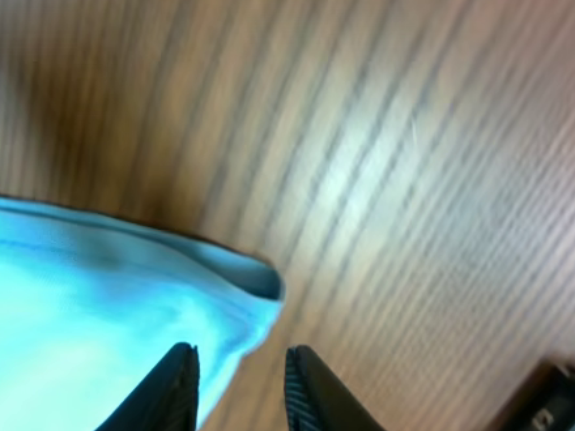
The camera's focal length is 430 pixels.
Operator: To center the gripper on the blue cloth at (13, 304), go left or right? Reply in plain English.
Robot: Left, as far as I can tell.
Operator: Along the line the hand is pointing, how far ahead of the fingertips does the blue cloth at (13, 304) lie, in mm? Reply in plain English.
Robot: I'd say 24 mm.
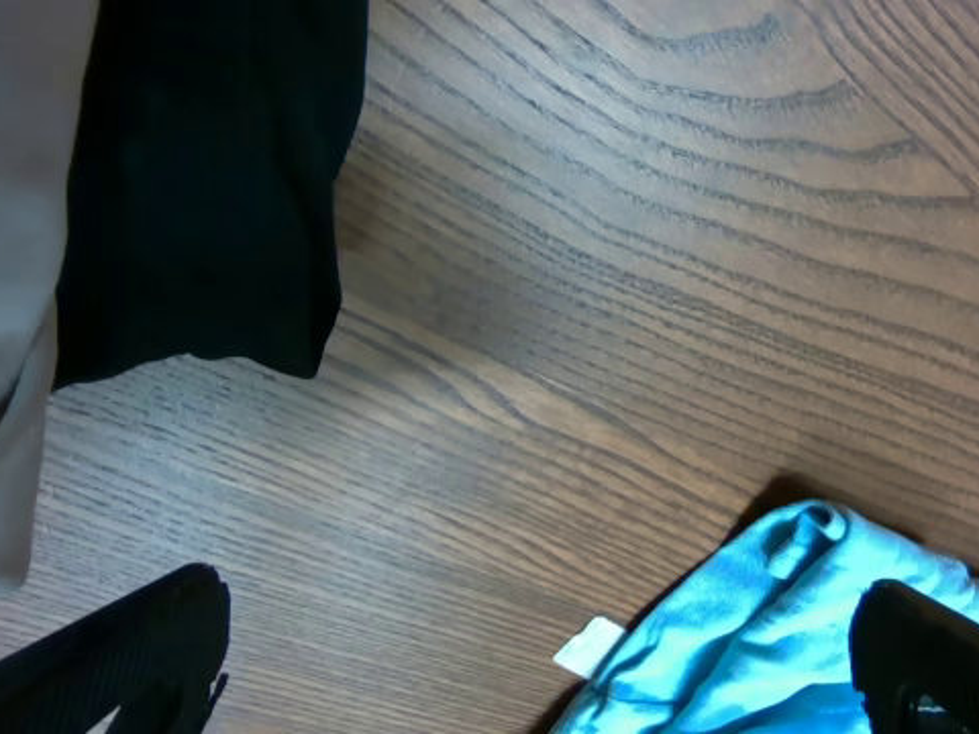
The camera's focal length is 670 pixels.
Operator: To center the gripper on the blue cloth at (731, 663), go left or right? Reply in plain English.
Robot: Right, as far as I can tell.
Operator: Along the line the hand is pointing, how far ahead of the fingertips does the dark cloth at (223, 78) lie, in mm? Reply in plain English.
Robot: I'd say 40 mm.
